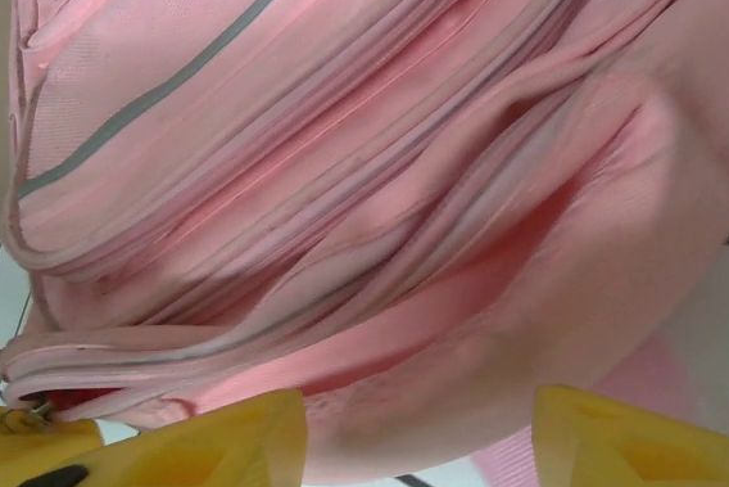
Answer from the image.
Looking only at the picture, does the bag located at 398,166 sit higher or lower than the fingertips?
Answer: higher
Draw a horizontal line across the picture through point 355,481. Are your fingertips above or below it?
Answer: above
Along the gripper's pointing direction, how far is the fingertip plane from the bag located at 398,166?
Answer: 2.7 in
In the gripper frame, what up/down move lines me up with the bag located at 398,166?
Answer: 0.9 in up
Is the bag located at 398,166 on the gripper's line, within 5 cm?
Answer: yep
